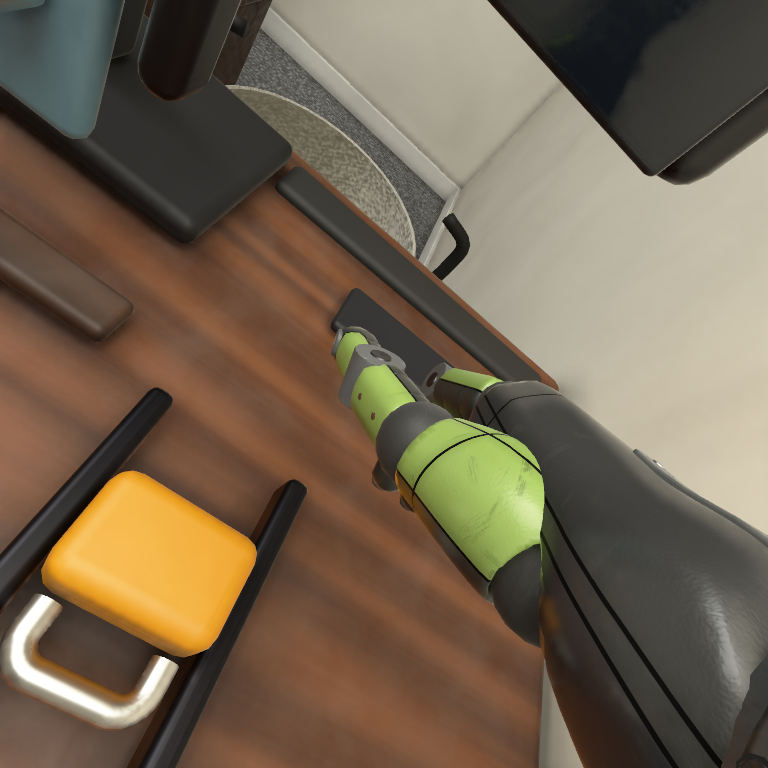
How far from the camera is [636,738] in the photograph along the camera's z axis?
0.204ft

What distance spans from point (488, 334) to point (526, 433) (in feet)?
1.445

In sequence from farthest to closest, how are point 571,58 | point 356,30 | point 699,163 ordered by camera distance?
1. point 356,30
2. point 699,163
3. point 571,58

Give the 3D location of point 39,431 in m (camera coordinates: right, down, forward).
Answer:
(-0.175, 0.024, 0.252)

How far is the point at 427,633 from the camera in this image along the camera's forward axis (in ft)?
1.086

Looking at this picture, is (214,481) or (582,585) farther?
(214,481)

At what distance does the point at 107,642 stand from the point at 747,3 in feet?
1.382

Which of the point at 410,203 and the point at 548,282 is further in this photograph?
the point at 410,203

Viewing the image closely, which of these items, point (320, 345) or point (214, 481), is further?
point (320, 345)

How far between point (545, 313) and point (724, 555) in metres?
0.751

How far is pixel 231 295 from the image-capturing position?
14.46 inches

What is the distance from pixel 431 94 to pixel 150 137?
201.7 cm

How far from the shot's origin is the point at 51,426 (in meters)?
0.256

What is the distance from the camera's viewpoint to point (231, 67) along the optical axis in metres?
1.342

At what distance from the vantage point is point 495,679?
346mm

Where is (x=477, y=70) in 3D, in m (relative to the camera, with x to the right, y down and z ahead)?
(0.368, -1.233, 1.958)

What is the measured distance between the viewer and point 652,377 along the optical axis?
0.495 meters

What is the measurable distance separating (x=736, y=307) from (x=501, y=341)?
0.218 metres

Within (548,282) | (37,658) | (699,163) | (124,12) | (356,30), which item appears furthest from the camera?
(356,30)

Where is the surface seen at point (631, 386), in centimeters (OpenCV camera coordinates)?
(25.4, 0.3, 51.2)

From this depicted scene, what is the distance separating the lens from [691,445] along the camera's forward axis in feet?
1.337

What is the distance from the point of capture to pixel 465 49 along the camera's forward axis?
1923 mm

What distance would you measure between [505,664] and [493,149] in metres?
2.180
